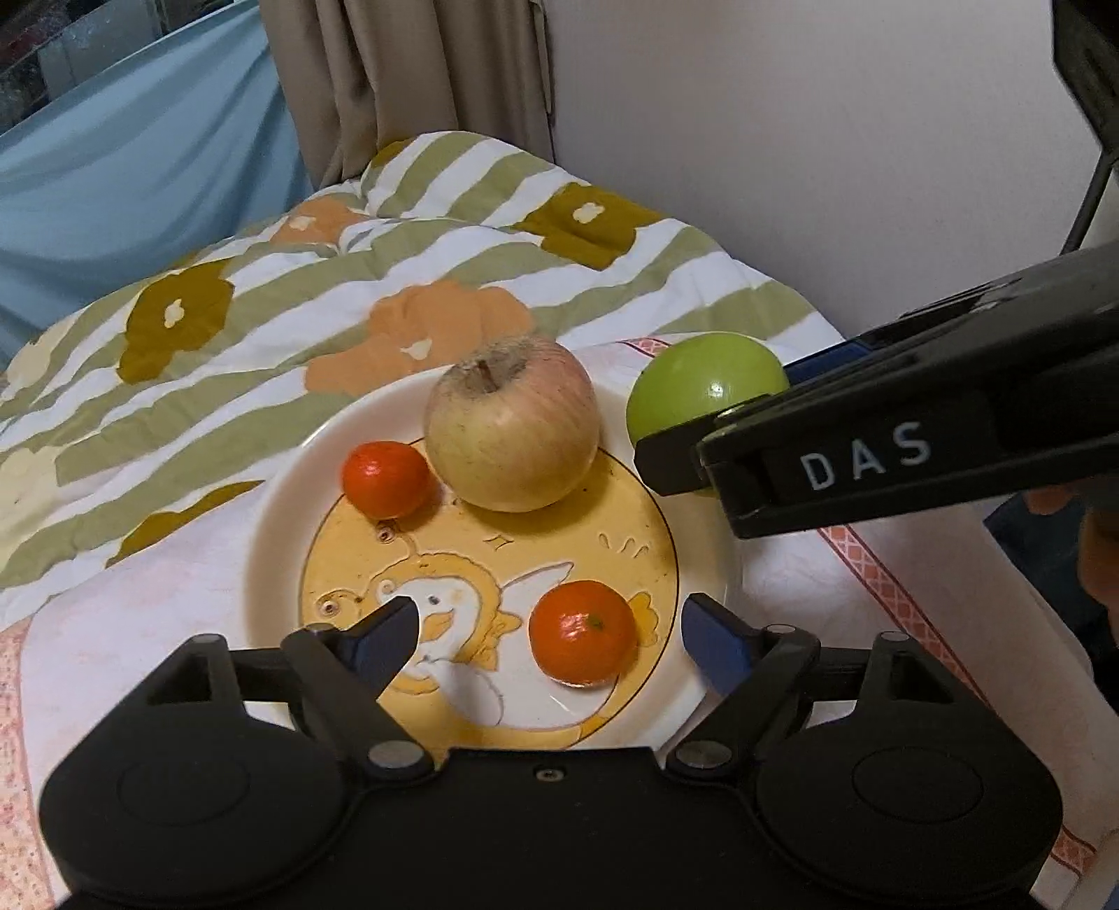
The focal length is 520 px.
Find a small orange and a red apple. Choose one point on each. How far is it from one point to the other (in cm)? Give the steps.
Small orange: pixel (385, 478), depth ≈ 20.8 cm
Red apple: pixel (512, 424), depth ≈ 18.4 cm
Difference in the image plane ≈ 5.8 cm
Depth difference = 20.8 - 18.4 = 2.4 cm
Straight-line distance = √(difference in the image plane² + depth difference²) = √(5.8² + 2.4²) = 6.3 cm
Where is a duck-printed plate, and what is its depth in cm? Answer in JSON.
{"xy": [280, 491], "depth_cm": 21.0}
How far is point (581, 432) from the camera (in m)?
0.195
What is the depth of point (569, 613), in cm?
16.6
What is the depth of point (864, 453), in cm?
6.9
